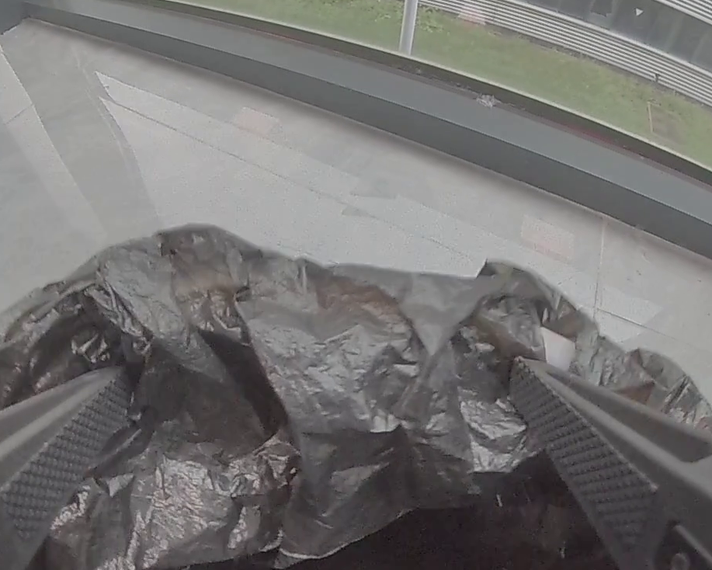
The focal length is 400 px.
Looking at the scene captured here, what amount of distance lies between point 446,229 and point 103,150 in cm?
42.3

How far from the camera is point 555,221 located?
1.381ft

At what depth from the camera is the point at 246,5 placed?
1.566 feet

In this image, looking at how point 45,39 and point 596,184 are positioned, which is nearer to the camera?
point 596,184

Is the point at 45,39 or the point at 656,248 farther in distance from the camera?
the point at 45,39

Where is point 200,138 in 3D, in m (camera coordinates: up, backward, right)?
(0.172, -0.444, -0.190)

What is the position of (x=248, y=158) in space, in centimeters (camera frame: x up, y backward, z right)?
(14.1, -43.4, -12.4)

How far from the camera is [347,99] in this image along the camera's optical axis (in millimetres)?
450

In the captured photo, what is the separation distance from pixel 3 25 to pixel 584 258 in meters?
1.136

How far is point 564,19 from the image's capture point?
1.115 ft

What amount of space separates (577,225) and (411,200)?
0.188m

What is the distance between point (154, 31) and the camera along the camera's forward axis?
48.5 cm

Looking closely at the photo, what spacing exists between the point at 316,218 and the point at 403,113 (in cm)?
16.3

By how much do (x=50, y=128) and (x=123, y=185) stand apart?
0.632ft

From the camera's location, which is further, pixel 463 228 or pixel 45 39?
pixel 45 39

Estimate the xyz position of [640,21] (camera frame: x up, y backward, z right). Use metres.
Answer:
(0.242, -0.305, 0.302)

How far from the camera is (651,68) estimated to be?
0.341m

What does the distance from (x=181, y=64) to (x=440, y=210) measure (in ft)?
1.459

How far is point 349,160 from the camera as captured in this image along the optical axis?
1.451 ft

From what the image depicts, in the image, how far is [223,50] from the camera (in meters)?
0.465

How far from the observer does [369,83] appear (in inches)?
17.38
